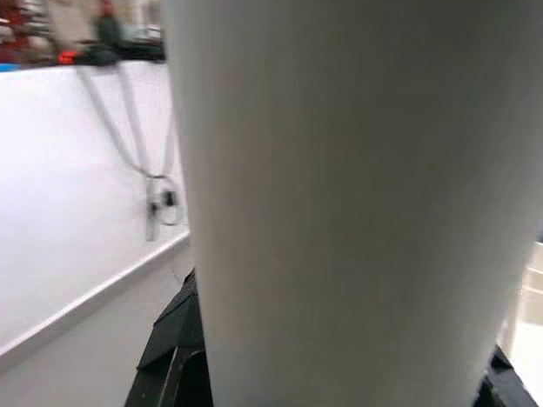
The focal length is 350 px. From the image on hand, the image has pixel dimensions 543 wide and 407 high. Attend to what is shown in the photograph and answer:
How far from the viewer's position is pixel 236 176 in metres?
0.046

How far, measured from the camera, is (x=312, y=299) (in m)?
0.048

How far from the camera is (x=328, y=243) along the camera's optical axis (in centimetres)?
4.5

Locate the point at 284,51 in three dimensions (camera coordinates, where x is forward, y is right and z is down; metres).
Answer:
(0.040, 0.001, -0.018)

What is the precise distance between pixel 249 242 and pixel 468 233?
1.13 inches

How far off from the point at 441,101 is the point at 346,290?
0.087 ft

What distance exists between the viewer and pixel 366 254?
0.149 ft

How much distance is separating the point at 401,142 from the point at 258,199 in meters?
0.019

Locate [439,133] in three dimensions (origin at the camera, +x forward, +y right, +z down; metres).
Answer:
(0.042, 0.020, -0.008)

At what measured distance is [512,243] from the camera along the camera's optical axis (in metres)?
0.048

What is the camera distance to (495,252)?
0.047m

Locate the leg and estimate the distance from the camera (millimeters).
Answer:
[358, 213], 44 millimeters

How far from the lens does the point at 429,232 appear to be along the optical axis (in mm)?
45

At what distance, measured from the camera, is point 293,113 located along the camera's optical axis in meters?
0.042
